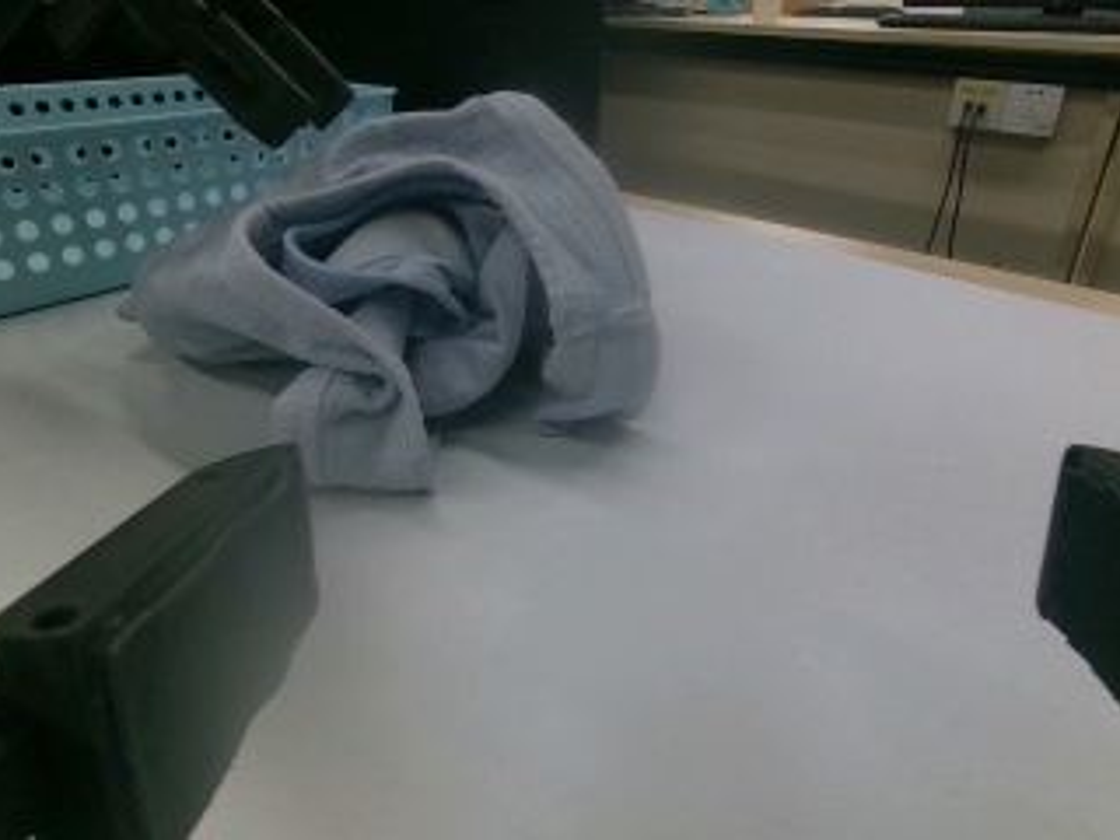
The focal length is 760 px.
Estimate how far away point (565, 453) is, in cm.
27.2
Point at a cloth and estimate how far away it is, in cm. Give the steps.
Position in the image: (435, 253)
Edge pixels: (331, 146), (430, 419)
Size in the image = √((430 - 331)² + (419 - 146)²) = 290 px
Real size ≈ 10.5 cm
Distance = focal length · real size / size in the image = 760 · 10.5 / 290 = 27.5 cm
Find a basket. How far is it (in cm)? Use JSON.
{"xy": [40, 180], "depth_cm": 35.5}
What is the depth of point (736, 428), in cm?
28.7
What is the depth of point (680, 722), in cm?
17.5
